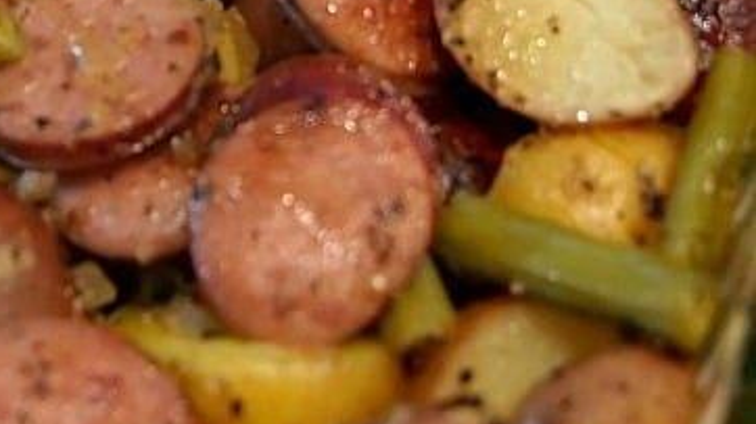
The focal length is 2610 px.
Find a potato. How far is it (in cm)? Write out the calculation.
Pixel: (264, 393)
Endpoints: (111, 324), (379, 416)
Span in the image = √((379 − 111)² + (416 − 324)²) = 283 px
True span ≈ 3.3 cm
Distance = focal length × true span ÷ span in the image = 2610 × 3.3 ÷ 283 = 30.4 cm
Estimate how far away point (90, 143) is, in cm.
31.7
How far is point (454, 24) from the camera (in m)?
0.33
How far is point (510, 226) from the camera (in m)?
0.31
